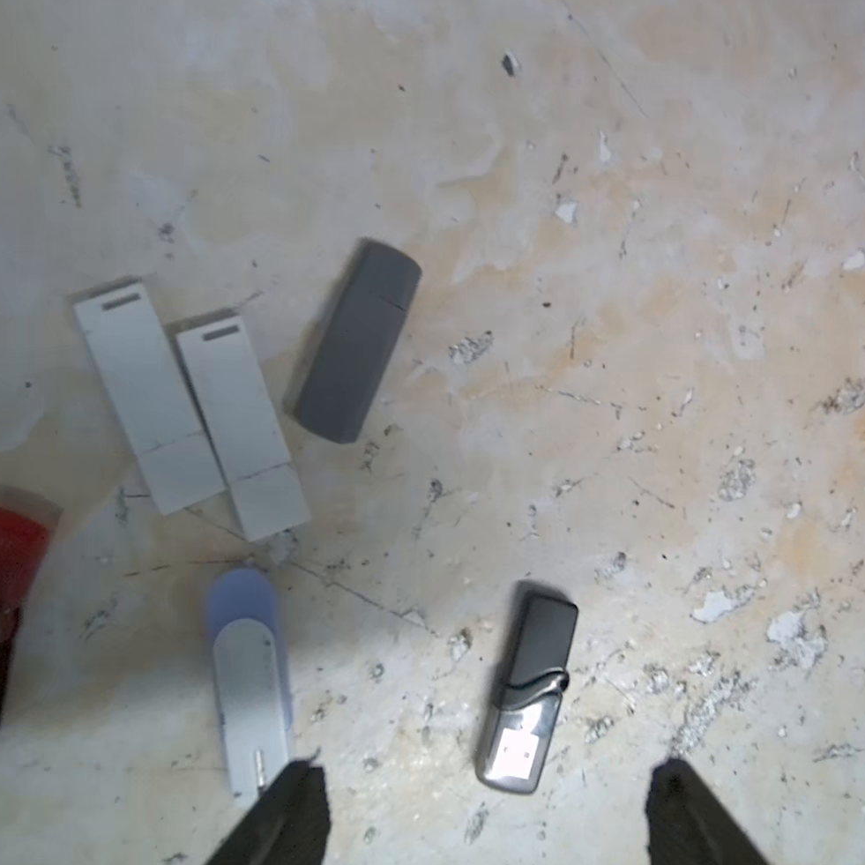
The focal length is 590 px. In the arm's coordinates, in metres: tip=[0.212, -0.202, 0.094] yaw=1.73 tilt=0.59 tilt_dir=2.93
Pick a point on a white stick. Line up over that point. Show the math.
White stick: at (151, 398)
Spot straight below the gripper: (433, 656)
Error right in the picture ≈ -0.076 m
Error up in the picture ≈ 0.069 m
Picture right, in the arm's axes = (cos(yaw), sin(yaw)) = (cos(1.73), sin(1.73)) = (-0.159, 0.987)
Picture up, in the arm's axes = (-sin(yaw), cos(yaw)) = (-0.987, -0.159)
Move = error right * picture right + error up * picture up = -0.076 * (-0.159, 0.987) + 0.069 * (-0.987, -0.159) = (-0.056, -0.086) m
Target = tip + move = (0.212, -0.202) + (-0.056, -0.086) = (0.156, -0.288) m
Length of the move = sqrt((-0.056)^2 + (-0.086)^2) = 0.103 m
Lined up before the move (within 0.02 m)? 0.103 >= 0.02, so no
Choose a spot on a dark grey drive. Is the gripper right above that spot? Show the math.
Dark grey drive: at (525, 685)
Spot straight below the gripper: (433, 656)
Error right in the picture ≈ 0.026 m
Error up in the picture ≈ -0.008 m
Picture right, in the arm's axes = (cos(yaw), sin(yaw)) = (cos(1.73), sin(1.73)) = (-0.159, 0.987)
Picture up, in the arm's axes = (-sin(yaw), cos(yaw)) = (-0.987, -0.159)
Move = error right * picture right + error up * picture up = 0.026 * (-0.159, 0.987) + (-0.008) * (-0.987, -0.159) = (0.004, 0.027) m
Target = tip + move = (0.212, -0.202) + (0.004, 0.027) = (0.216, -0.175) m
Length of the move = sqrt(0.004^2 + 0.027^2) = 0.027 m
Lined up (within 0.02 m)? 0.027 >= 0.02, so no
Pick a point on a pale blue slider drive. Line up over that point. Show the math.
Pale blue slider drive: at (248, 672)
Spot straight below the gripper: (433, 656)
Error right in the picture ≈ -0.050 m
Error up in the picture ≈ 0.001 m
Picture right, in the arm's axes = (cos(yaw), sin(yaw)) = (cos(1.73), sin(1.73)) = (-0.159, 0.987)
Picture up, in the arm's axes = (-sin(yaw), cos(yaw)) = (-0.987, -0.159)
Move = error right * picture right + error up * picture up = -0.050 * (-0.159, 0.987) + 0.001 * (-0.987, -0.159) = (0.007, -0.050) m
Target = tip + move = (0.212, -0.202) + (0.007, -0.050) = (0.219, -0.252) m
Length of the move = sqrt(0.007^2 + (-0.050)^2) = 0.050 m
Lined up before the move (within 0.02 m)? 0.050 >= 0.02, so no
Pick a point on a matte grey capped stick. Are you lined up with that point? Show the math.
Matte grey capped stick: at (358, 341)
Spot straight below the gripper: (433, 656)
Error right in the picture ≈ -0.023 m
Error up in the picture ≈ 0.085 m
Picture right, in the arm's axes = (cos(yaw), sin(yaw)) = (cos(1.73), sin(1.73)) = (-0.159, 0.987)
Picture up, in the arm's axes = (-sin(yaw), cos(yaw)) = (-0.987, -0.159)
Move = error right * picture right + error up * picture up = -0.023 * (-0.159, 0.987) + 0.085 * (-0.987, -0.159) = (-0.080, -0.036) m
Target = tip + move = (0.212, -0.202) + (-0.080, -0.036) = (0.132, -0.238) m
Length of the move = sqrt((-0.080)^2 + (-0.036)^2) = 0.088 m
Lined up (within 0.02 m)? 0.088 >= 0.02, so no
